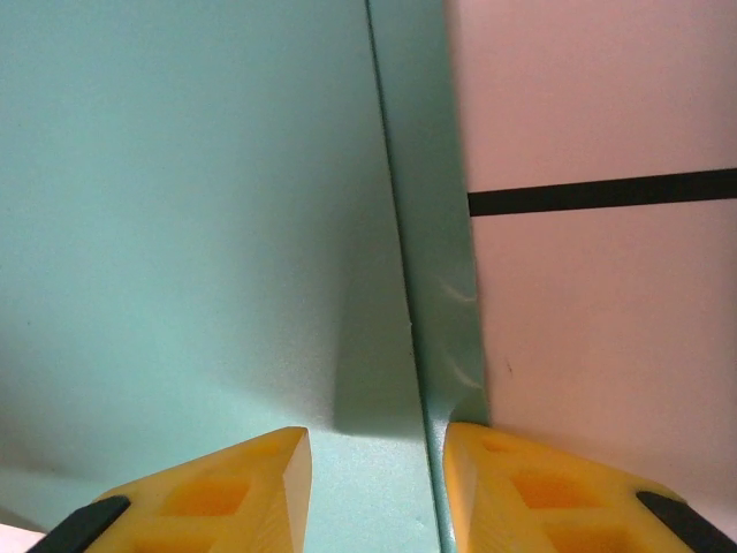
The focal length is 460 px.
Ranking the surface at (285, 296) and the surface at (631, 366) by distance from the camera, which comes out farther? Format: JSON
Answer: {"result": "surface at (285, 296)"}
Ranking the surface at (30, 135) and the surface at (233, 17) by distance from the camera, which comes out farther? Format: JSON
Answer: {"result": "surface at (30, 135)"}
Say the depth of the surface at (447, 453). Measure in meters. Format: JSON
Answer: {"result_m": 0.090}
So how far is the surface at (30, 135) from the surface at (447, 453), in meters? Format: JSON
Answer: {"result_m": 0.127}
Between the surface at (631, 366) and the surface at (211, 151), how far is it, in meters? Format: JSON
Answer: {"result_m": 0.086}
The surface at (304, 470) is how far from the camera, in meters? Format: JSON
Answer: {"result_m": 0.088}
